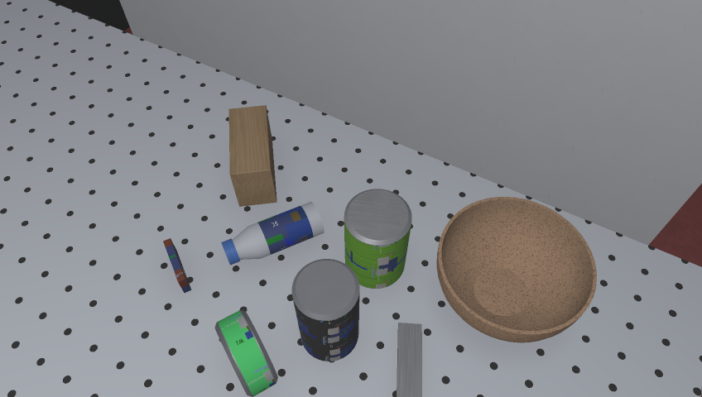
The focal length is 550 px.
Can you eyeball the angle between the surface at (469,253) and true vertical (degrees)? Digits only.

50

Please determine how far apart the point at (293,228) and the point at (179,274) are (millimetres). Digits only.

143

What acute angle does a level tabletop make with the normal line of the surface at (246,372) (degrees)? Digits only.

44

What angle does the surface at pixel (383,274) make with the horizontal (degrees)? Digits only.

90

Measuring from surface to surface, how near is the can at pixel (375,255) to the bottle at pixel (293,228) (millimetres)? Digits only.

35

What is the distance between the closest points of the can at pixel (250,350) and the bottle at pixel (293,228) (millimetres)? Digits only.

80

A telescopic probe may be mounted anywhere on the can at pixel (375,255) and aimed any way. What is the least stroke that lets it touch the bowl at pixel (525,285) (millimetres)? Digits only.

34

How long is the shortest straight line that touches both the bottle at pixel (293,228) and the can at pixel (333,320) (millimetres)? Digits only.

86

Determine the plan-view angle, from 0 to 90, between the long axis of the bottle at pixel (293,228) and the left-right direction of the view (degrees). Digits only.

26

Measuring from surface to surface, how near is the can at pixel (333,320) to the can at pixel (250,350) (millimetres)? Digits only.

41

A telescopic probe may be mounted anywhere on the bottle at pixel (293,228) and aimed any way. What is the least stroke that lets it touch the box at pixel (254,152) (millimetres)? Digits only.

37

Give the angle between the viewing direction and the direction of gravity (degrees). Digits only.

36

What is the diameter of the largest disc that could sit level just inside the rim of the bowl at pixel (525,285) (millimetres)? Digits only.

162

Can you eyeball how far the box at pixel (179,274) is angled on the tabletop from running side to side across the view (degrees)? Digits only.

63

